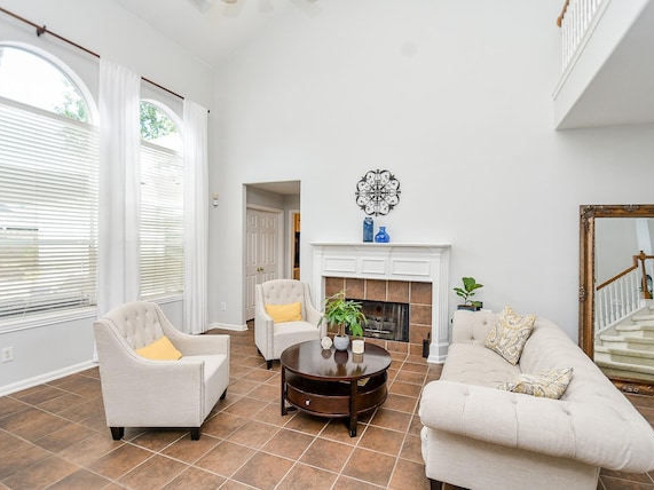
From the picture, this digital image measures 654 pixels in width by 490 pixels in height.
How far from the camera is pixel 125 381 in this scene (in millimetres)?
2368

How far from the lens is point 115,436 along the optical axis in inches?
95.4

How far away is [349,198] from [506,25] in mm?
2704

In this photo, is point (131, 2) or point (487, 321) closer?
point (487, 321)

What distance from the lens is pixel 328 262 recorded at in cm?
474

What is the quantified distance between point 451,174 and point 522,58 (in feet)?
4.84

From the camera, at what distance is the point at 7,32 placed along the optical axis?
3168 millimetres

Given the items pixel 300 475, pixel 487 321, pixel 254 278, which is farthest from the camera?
pixel 254 278

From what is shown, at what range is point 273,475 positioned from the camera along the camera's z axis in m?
2.04

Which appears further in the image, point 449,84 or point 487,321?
point 449,84

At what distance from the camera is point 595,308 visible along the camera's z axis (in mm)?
3574

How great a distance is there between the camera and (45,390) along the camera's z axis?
3242 mm

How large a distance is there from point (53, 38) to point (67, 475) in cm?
378

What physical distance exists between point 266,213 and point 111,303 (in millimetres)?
3056

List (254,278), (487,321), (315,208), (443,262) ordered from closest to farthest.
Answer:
(487,321), (443,262), (315,208), (254,278)

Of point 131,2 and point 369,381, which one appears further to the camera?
point 131,2

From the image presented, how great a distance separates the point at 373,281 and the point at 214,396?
8.15 ft

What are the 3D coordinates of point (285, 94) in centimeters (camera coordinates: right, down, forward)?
(-60, -220, 514)

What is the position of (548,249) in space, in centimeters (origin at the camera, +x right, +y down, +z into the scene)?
(246, 4, 381)

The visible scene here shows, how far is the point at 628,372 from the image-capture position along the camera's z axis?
339cm

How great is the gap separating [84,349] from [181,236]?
182 centimetres

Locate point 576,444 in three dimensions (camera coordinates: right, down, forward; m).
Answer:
(1.02, 0.82, 1.40)

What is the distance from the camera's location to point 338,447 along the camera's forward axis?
2331mm
